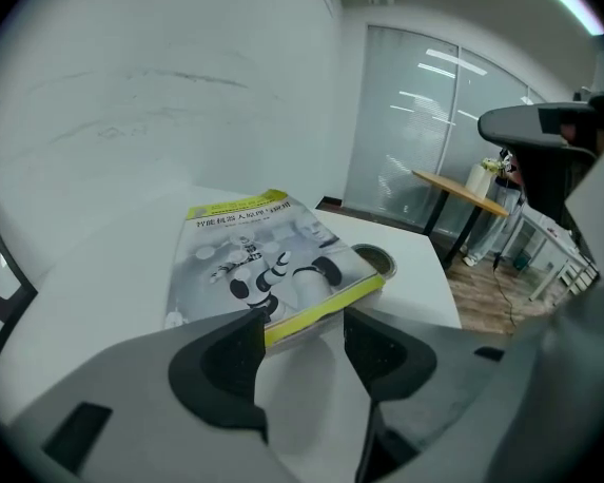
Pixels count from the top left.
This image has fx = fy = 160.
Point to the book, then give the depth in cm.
(253, 257), 17.4 cm
